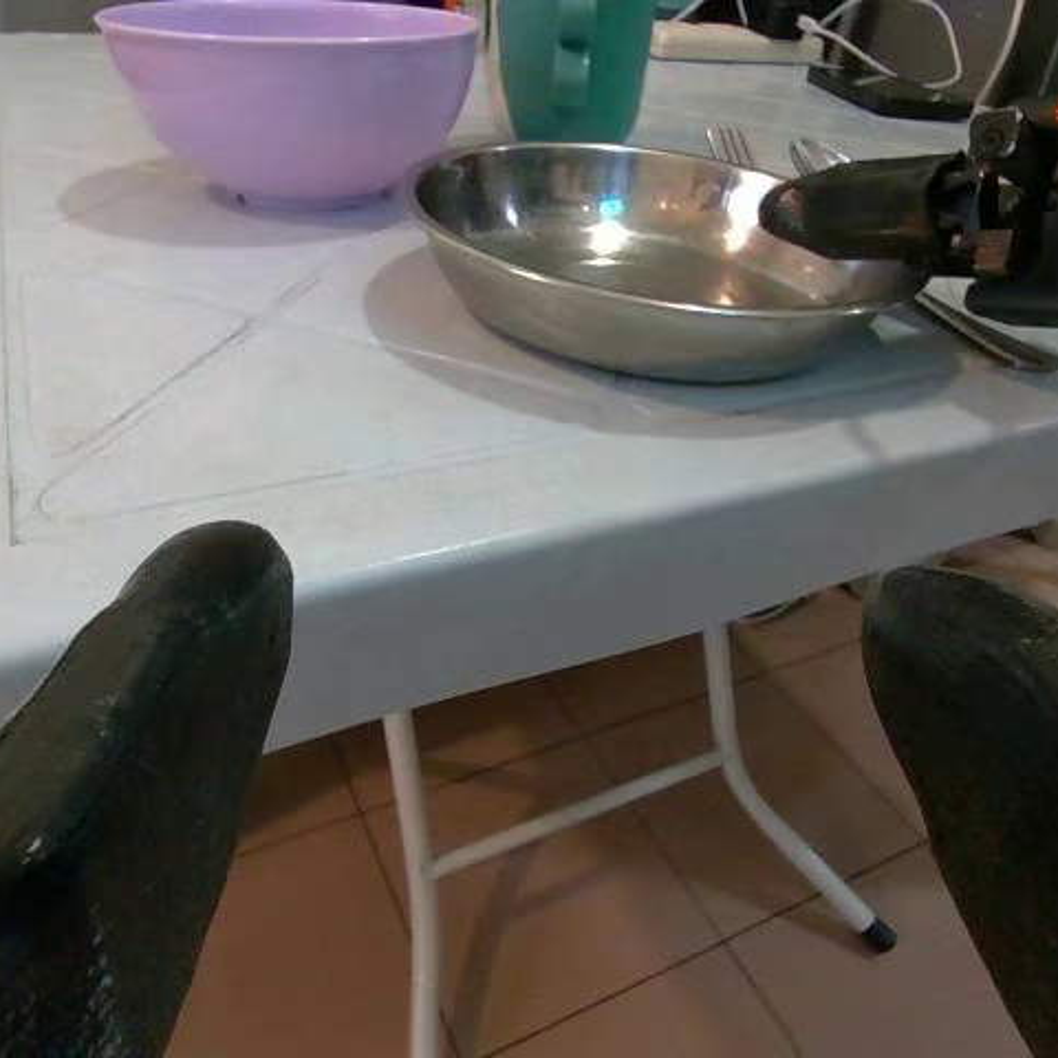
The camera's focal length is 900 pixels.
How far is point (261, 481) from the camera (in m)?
0.189
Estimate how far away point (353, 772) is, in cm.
98.6
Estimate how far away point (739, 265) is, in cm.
31.0
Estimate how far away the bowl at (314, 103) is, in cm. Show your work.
True span ≈ 11.7 cm
Edge pixels: (139, 103), (461, 103)
Span in pixels = 461 - 139 = 322 px
Distance from the camera = focal length · true span / span in pixels = 900 · 11.7 / 322 = 32.7 cm
